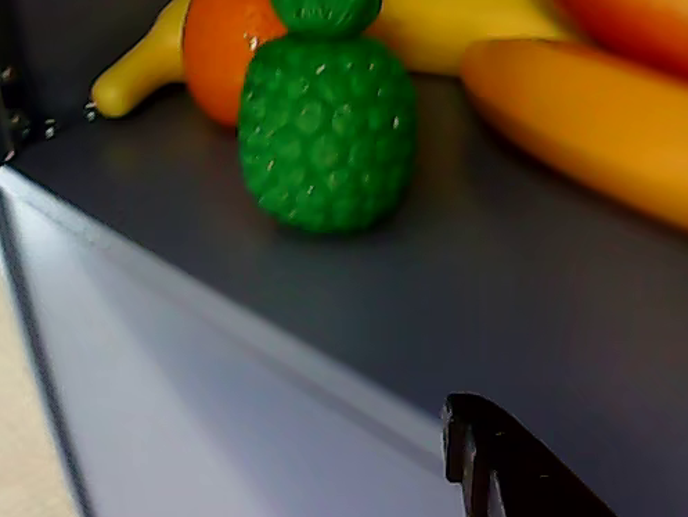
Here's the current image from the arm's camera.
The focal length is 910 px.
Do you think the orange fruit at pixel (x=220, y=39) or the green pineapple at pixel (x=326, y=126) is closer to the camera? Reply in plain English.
I'd say the green pineapple.

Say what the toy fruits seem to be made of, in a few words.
Shiny molded plastic

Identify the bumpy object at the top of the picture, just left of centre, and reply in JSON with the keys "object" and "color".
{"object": "toy pineapple", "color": "green"}

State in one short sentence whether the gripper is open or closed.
It can't be told, because only a small part of the gripper is in view.

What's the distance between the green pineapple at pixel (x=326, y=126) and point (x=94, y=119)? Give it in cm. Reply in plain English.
I get 12.6 cm.

